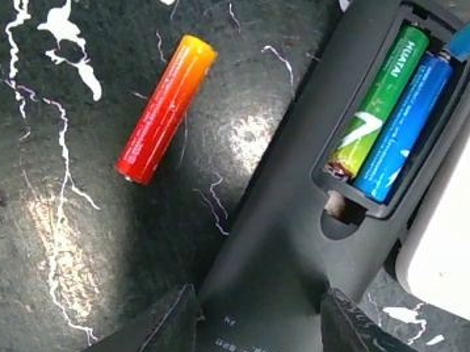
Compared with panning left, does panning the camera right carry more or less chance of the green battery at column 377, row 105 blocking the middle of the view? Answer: more
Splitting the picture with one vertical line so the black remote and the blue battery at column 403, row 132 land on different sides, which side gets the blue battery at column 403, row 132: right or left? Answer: right
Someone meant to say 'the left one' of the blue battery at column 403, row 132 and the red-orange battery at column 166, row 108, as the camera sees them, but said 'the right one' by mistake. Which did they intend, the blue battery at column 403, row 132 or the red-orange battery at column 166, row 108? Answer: the red-orange battery
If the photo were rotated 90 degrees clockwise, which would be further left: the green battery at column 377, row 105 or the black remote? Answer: the black remote
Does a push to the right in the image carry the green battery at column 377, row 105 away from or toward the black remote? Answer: away from
